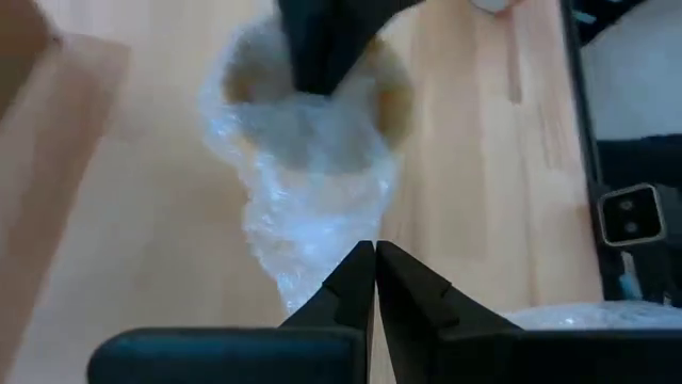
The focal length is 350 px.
Comparing the spot at pixel (113, 207) and the spot at pixel (580, 187), the more distant object is the spot at pixel (580, 187).
The distance from the camera to the spot at pixel (218, 178) comes out to 0.236 m.
The depth at the spot at pixel (168, 290) is 0.208 m.
The distance from the camera to the spot at pixel (197, 187) comes out to 0.231 m.
The spot at pixel (496, 240) appears at a camera distance of 0.279 m.
As the crow flies, the spot at pixel (168, 290) to the spot at pixel (443, 228) is 0.197 m.
Measured from the camera, the spot at pixel (443, 228) is 0.270 m away.
distance from the spot at pixel (580, 187) to the spot at pixel (496, 240) is roughly 0.114 m
